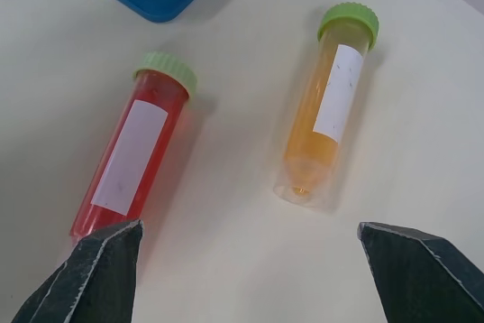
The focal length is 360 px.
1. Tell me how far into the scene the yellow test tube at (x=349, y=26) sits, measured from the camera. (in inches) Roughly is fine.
8 inches
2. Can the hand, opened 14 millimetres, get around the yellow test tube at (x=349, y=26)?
No
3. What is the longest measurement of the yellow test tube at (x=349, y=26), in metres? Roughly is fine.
0.13 metres
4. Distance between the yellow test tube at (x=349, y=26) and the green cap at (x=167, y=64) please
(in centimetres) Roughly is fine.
11 centimetres
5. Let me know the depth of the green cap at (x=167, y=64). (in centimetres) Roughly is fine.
19 centimetres
